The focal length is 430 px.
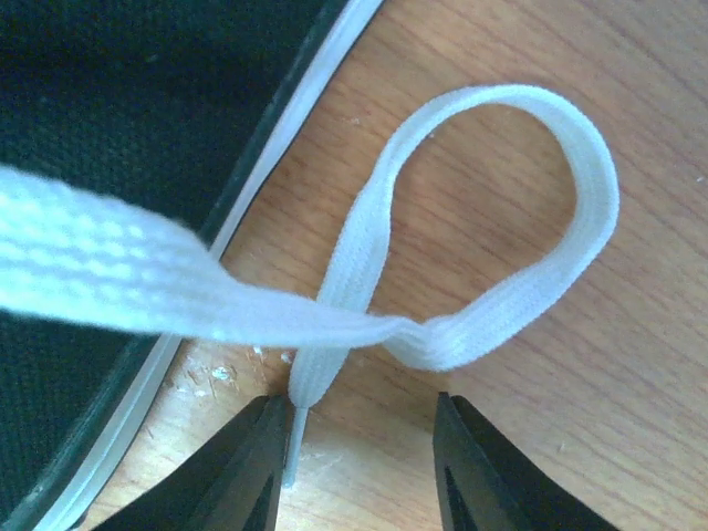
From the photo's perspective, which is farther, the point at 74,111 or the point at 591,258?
the point at 591,258

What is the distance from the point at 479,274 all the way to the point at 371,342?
0.028 meters

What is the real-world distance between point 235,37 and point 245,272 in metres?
0.043

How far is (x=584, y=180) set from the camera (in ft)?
0.291

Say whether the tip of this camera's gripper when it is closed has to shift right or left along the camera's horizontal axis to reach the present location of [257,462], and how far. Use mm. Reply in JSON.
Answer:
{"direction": "left", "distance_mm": 17}

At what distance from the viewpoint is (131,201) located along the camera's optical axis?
67mm

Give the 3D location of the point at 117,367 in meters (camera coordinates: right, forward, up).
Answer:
(-0.039, 0.070, -0.017)

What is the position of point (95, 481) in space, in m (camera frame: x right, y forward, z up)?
(-0.051, 0.085, -0.043)

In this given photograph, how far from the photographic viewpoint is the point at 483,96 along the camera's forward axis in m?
0.082

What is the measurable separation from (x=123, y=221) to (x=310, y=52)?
41 mm

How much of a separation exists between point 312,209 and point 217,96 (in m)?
0.028

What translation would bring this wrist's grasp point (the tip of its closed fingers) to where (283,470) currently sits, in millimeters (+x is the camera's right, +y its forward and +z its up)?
(-17, 3, -13)

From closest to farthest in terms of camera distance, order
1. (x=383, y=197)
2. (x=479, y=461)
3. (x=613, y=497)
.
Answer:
1. (x=479, y=461)
2. (x=383, y=197)
3. (x=613, y=497)

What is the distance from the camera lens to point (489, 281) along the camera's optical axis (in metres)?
0.092

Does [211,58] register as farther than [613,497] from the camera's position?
No

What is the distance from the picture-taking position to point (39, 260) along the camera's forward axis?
0.188ft

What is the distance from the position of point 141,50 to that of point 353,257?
5.0 cm

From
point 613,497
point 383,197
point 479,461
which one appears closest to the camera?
point 479,461

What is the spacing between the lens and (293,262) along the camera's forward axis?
89 millimetres

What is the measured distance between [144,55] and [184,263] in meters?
0.032

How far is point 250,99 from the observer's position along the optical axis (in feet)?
0.230

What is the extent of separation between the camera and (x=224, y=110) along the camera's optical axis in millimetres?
69

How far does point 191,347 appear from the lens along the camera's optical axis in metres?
0.092

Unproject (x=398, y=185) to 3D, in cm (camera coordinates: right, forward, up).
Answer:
(0.9, 8.7, 1.6)

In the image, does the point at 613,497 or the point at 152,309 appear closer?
the point at 152,309

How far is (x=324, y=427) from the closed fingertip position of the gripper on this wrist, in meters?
0.009

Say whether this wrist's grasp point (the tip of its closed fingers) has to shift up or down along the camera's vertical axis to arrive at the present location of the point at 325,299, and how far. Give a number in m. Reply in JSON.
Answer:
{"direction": "up", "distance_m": 0.027}
